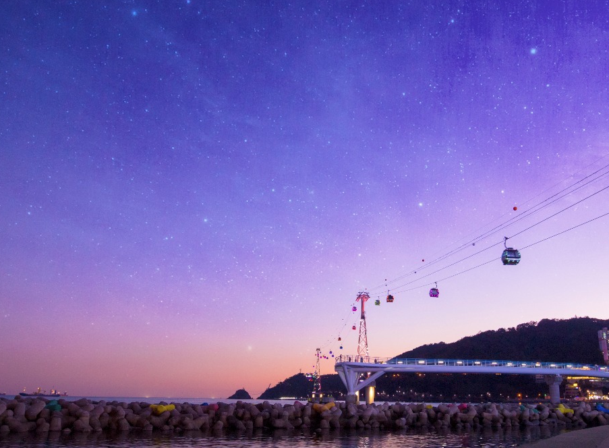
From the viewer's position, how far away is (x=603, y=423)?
3603 centimetres

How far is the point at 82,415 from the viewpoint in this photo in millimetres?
28186

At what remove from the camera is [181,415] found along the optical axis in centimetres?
3061

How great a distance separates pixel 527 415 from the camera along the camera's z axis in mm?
39694

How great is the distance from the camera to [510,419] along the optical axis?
3823 centimetres

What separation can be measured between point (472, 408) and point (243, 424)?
1796cm

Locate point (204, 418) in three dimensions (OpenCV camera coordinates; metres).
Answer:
(-5.82, 11.46, 30.76)

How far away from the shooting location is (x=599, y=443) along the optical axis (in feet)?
38.4

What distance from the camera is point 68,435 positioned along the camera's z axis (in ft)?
84.8

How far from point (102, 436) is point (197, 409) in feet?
26.7

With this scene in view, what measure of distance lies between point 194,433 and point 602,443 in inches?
865

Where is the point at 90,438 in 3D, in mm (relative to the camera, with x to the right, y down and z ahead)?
(-9935, 10081, 24766)

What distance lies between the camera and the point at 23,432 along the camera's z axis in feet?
87.2

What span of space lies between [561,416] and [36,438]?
40.0 metres

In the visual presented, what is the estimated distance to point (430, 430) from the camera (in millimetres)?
33262

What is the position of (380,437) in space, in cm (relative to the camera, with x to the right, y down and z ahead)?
(411, 1153, 2778)

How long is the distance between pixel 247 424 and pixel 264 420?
5.91 feet
